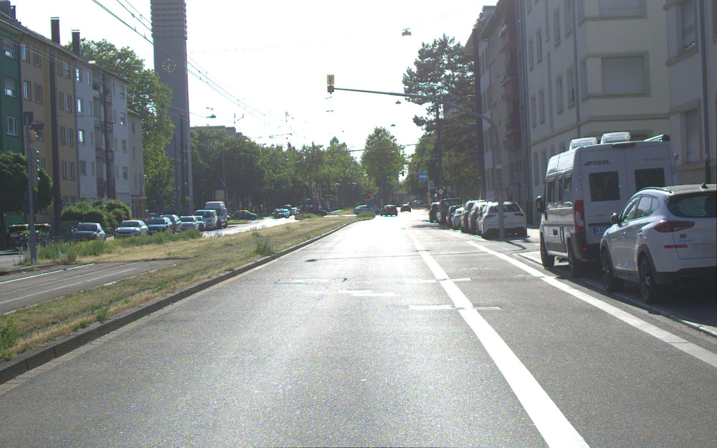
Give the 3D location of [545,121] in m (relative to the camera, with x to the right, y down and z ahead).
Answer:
(10.47, -5.37, 70.82)

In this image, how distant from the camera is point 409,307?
62.1ft

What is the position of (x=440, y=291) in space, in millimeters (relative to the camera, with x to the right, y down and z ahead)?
(1476, 1262, 22488)

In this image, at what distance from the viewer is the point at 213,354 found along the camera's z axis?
1305cm

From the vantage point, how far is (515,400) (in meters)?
9.92

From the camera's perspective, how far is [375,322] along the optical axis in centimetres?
1665

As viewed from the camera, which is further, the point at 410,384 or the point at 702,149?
the point at 702,149

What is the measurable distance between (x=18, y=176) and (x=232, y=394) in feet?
200

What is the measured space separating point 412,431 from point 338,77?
138ft

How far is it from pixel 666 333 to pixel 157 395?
7237mm

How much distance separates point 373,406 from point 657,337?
6.02 meters

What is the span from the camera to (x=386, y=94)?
50365mm

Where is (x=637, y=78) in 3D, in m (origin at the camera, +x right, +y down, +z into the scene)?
(11.22, -5.60, 51.04)

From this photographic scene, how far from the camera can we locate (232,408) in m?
9.64

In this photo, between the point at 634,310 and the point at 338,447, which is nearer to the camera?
the point at 338,447

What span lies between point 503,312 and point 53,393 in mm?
9019

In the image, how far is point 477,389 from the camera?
10.5 meters

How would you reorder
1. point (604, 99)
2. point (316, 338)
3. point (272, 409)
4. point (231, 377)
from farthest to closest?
1. point (604, 99)
2. point (316, 338)
3. point (231, 377)
4. point (272, 409)

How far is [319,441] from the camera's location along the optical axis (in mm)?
8205

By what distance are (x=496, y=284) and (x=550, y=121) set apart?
45.3m

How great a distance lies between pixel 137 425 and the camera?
28.8 feet

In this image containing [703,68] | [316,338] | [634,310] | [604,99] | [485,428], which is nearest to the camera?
[485,428]

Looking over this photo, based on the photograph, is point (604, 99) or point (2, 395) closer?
point (2, 395)
